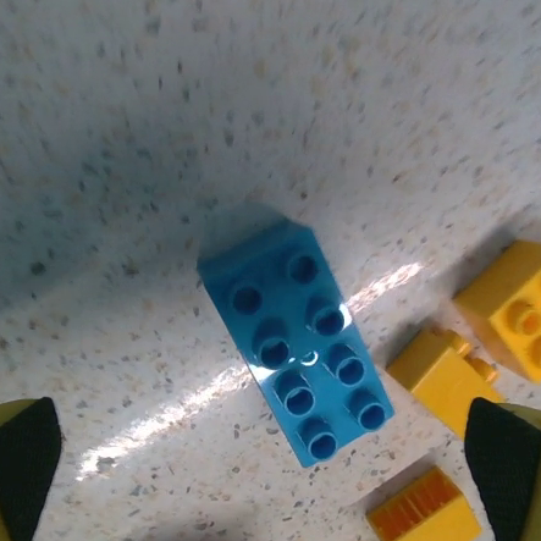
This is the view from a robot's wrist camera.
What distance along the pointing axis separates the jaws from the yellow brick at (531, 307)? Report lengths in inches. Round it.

2 in from the fingertips.

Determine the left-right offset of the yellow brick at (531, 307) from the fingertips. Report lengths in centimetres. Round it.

My estimate is 8 cm right.

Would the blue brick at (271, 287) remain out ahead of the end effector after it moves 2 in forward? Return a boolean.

False

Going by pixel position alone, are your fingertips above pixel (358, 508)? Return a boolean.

True.

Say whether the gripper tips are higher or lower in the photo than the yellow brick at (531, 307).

The gripper tips are lower in the photo.

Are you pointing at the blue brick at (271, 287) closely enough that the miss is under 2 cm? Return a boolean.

True

